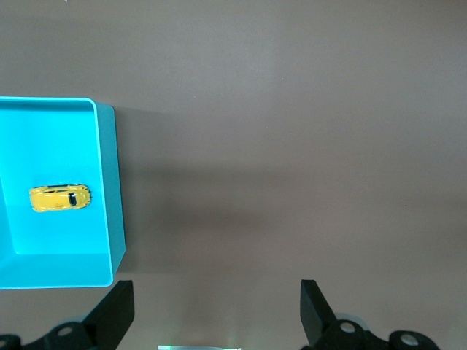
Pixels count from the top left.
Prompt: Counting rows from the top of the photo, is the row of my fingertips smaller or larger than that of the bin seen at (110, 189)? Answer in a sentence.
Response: The row number is larger for the fingertips.

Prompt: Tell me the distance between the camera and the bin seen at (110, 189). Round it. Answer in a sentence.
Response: The distance between the lens and the bin seen at (110, 189) is 48 cm.

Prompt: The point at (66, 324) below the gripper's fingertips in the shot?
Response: Yes.

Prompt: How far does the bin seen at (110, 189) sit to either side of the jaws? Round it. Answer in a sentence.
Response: The off-center distance of the bin seen at (110, 189) from the gripper centerline is 20 cm to the left.

